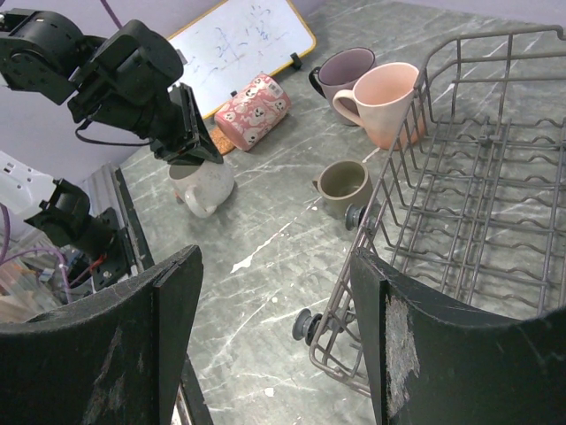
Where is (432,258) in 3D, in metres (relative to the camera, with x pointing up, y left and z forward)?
(-0.055, -0.159, 0.388)

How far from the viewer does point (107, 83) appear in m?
0.38

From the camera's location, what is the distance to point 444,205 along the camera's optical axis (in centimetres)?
41.8

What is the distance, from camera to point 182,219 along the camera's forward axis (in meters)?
0.62

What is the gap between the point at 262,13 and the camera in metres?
0.74

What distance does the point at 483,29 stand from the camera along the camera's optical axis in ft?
1.88

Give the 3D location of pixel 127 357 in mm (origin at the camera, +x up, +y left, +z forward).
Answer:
(-33, 36, 78)

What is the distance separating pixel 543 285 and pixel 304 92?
51.4 cm

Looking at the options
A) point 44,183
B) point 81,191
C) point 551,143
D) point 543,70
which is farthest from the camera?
point 81,191

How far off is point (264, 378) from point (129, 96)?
0.35 metres

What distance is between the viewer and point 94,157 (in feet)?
2.76

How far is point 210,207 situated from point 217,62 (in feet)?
1.20

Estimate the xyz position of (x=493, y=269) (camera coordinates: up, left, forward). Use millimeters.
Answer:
(-61, -209, 354)

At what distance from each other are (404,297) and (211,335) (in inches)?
16.34

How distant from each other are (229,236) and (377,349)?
1.500ft

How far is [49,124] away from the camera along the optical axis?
29.89 inches

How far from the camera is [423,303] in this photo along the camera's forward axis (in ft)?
0.26

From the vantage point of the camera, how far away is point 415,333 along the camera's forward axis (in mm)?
76

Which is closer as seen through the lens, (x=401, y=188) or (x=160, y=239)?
(x=401, y=188)

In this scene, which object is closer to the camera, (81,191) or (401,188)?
(401,188)

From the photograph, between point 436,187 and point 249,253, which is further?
point 249,253

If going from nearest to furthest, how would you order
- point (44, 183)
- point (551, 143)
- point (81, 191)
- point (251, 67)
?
point (551, 143) → point (44, 183) → point (81, 191) → point (251, 67)

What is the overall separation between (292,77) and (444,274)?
1.739 ft
